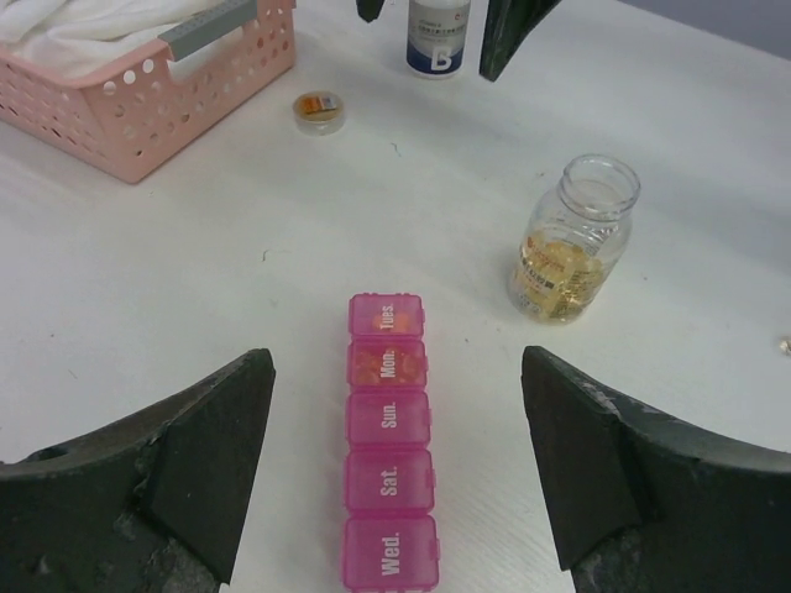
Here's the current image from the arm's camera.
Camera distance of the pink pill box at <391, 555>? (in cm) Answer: 19.3
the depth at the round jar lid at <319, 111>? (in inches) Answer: 14.7
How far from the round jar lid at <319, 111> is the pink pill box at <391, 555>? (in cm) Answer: 31.1
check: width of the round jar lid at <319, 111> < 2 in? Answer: Yes
